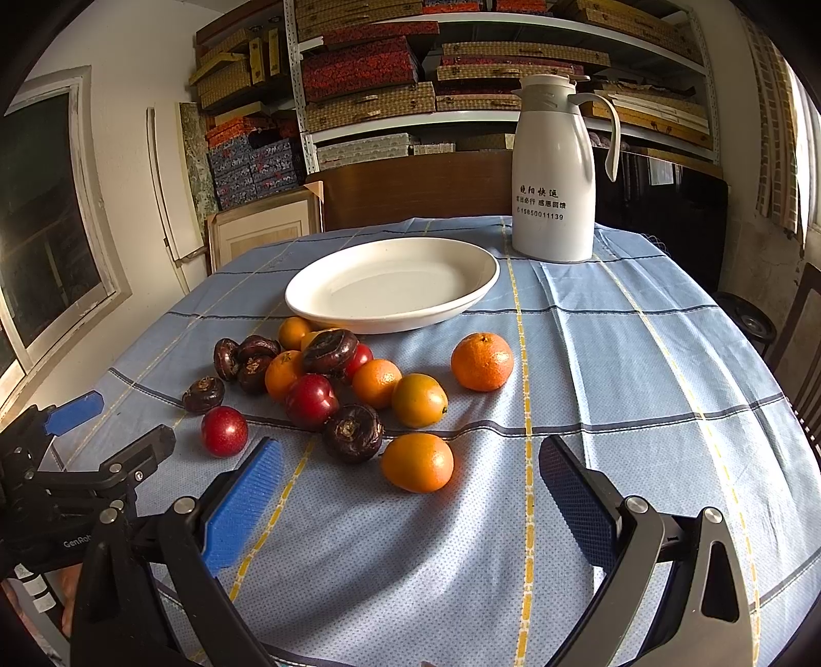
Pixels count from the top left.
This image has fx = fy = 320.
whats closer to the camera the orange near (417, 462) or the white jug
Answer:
the orange
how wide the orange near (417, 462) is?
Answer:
approximately 1.6 inches
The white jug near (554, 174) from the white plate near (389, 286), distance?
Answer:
approximately 11.3 inches
